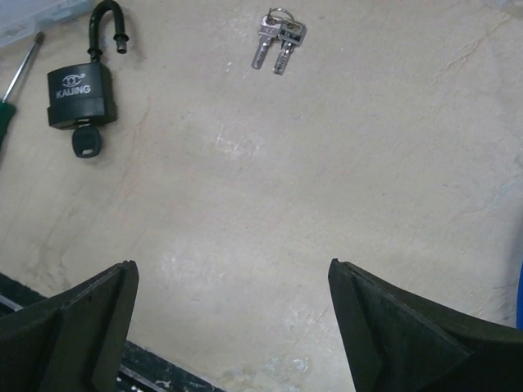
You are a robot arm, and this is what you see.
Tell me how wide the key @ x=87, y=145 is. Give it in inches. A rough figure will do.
1
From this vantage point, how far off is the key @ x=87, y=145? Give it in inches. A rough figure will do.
12
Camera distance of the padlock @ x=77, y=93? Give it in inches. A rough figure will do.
12
